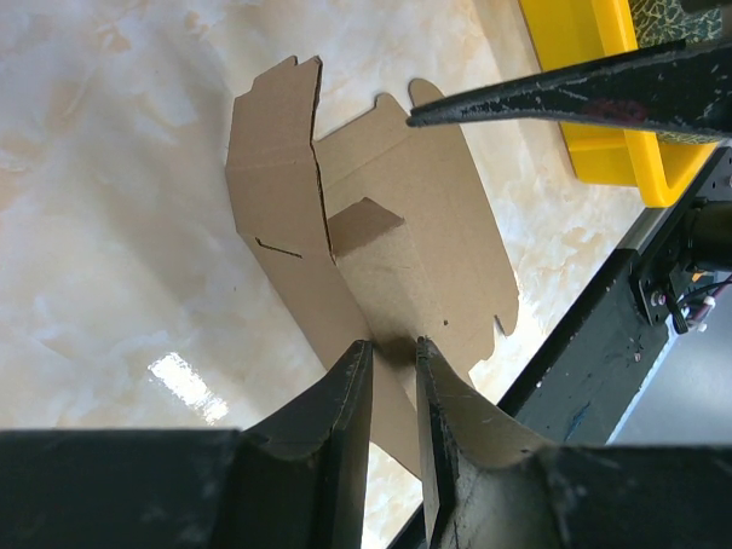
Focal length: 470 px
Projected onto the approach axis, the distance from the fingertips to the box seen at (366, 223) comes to 0.022 meters.
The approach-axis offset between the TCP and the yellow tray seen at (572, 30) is 0.188 meters.
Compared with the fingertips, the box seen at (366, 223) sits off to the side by 0.008 meters to the left.
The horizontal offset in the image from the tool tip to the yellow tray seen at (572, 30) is 0.095 meters to the right.
